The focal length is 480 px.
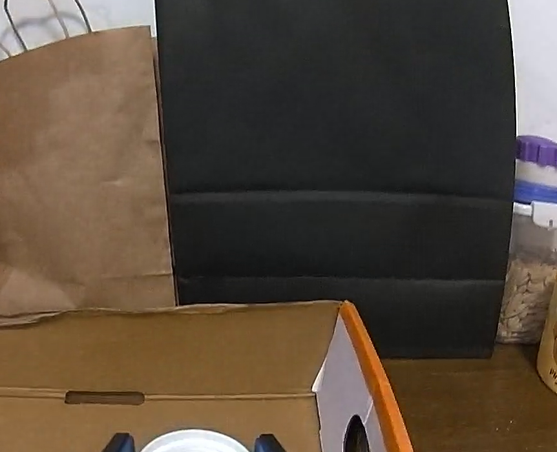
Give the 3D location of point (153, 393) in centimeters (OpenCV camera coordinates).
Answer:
(-8.2, 11.0, 29.7)

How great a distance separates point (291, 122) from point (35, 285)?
271 mm

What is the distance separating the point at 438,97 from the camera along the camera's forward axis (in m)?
0.310

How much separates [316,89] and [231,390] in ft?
0.683

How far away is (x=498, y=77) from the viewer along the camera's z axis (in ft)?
0.990

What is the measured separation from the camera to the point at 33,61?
1.203 feet

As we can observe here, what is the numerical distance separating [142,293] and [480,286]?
10.68 inches

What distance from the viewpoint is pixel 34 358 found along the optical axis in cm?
28.7

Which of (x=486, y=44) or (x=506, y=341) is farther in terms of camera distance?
(x=506, y=341)

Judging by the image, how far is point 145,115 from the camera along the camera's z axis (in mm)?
377

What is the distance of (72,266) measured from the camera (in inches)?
15.24

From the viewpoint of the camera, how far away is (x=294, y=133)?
0.323 metres

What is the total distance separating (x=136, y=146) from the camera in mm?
377

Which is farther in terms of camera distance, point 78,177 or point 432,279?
point 78,177

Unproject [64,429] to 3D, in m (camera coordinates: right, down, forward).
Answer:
(-0.134, 0.126, 0.262)

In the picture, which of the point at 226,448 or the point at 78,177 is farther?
the point at 78,177

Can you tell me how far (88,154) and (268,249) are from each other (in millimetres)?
169

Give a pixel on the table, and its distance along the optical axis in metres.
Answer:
(484, 446), 0.251 metres
